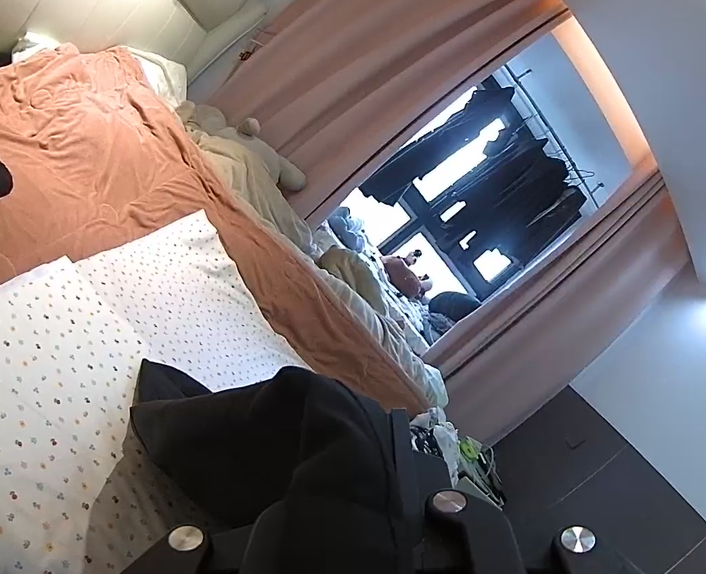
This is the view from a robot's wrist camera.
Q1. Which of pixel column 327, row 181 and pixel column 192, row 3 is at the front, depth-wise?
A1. pixel column 192, row 3

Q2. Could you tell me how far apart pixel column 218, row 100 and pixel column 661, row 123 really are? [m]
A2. ~2.12 m

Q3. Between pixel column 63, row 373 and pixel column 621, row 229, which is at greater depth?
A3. pixel column 621, row 229

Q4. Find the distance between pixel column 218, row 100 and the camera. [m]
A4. ~1.68 m

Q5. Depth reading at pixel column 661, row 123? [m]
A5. ~1.52 m

